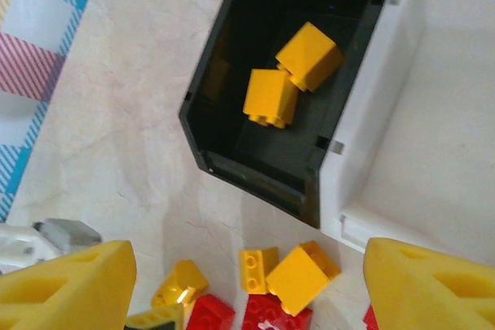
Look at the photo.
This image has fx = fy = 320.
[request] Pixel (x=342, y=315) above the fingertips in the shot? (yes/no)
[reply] no
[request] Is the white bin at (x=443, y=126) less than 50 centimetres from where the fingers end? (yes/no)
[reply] yes
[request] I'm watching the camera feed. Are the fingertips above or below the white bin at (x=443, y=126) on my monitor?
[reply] below
